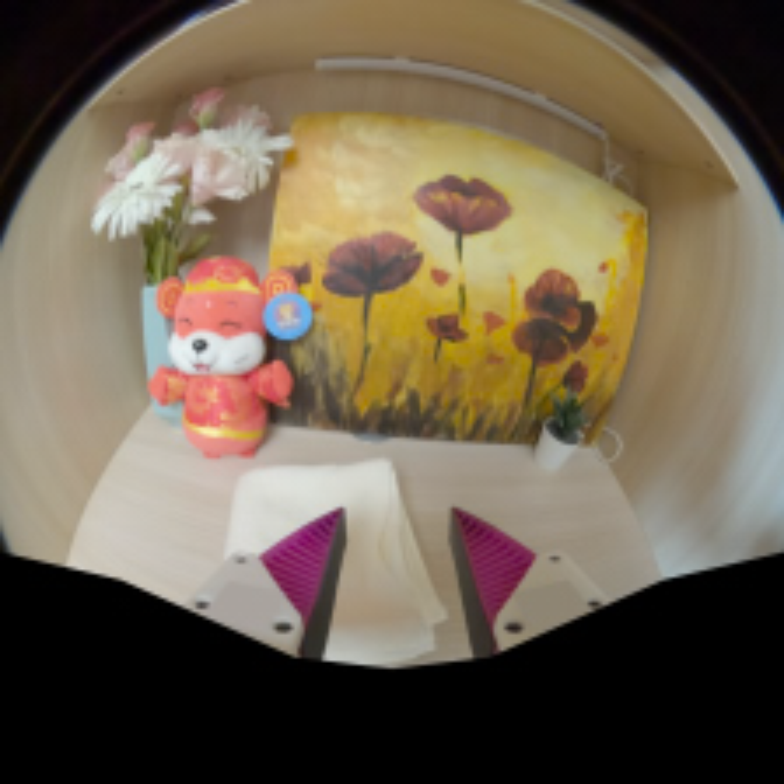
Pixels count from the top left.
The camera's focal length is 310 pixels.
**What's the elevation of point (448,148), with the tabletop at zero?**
Point (448,148) is 35.7 cm above the tabletop.

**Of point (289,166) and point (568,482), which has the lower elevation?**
The one that's lower is point (568,482).

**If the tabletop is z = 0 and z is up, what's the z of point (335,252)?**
Relative to the tabletop, the height of point (335,252) is 21.9 cm.

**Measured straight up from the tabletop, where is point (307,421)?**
Measured up from the tabletop, point (307,421) is at 1.8 cm.

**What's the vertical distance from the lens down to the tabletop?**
The lens's height over the tabletop is 27.5 cm.

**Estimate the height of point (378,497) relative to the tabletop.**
Point (378,497) is 1.7 cm above the tabletop.

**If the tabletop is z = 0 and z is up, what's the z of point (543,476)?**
Relative to the tabletop, the height of point (543,476) is 0.0 cm.

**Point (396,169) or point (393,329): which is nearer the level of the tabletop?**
The one that's lower is point (393,329).

